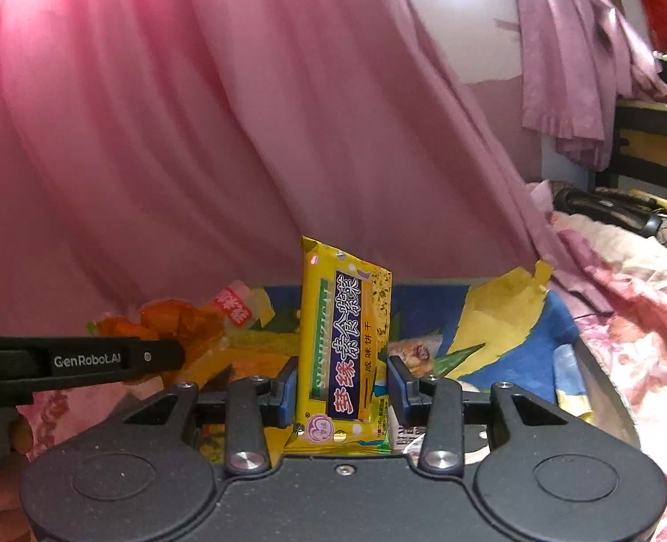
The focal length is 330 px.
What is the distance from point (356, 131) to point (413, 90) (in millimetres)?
93

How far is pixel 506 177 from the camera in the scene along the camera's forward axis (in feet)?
1.118

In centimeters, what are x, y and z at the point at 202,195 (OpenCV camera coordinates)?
(-16.4, -9.5, 38.6)

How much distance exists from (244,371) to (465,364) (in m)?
0.195

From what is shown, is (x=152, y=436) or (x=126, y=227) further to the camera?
(x=126, y=227)

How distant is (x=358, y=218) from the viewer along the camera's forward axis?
434 millimetres

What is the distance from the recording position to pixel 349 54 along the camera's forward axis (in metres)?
0.352

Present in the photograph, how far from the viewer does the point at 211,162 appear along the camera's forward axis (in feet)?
1.246

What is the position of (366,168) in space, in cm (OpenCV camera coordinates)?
(4.1, -13.1, 40.7)

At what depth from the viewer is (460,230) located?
0.397 meters

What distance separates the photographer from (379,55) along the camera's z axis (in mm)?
324

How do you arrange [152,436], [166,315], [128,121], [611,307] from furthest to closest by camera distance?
[128,121]
[611,307]
[166,315]
[152,436]

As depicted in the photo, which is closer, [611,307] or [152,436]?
[152,436]

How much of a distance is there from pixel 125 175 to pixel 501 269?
0.476 m

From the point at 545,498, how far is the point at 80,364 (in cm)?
13.9

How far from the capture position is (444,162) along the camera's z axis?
14.45 inches

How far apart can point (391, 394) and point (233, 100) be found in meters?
0.338

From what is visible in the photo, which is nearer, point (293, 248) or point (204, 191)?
point (204, 191)

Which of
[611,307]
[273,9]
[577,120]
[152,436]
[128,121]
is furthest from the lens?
[577,120]

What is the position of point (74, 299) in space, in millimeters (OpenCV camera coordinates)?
(-366, 35, 362)

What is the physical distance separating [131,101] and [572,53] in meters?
0.746

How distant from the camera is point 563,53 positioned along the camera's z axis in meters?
0.422

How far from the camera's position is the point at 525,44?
466mm
